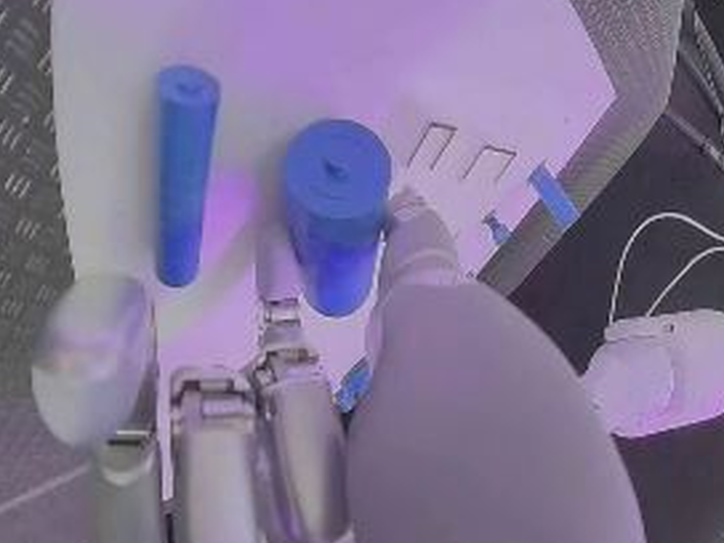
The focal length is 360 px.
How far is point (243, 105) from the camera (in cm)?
8.6
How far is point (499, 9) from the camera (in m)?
0.110
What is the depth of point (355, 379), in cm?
35.3
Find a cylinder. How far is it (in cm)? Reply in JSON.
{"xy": [187, 99], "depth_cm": 6.2}
